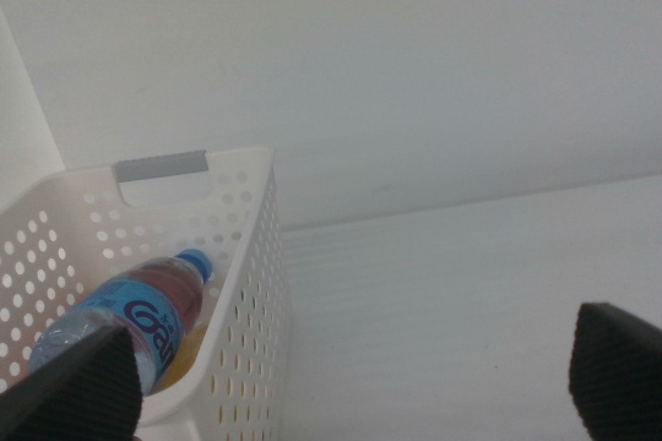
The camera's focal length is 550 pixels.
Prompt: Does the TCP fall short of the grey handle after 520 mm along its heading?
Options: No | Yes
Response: No

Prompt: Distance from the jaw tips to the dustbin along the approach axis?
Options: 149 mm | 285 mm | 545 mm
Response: 149 mm

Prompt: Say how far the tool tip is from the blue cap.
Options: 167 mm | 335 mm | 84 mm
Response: 335 mm

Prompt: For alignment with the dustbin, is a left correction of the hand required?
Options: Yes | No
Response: Yes

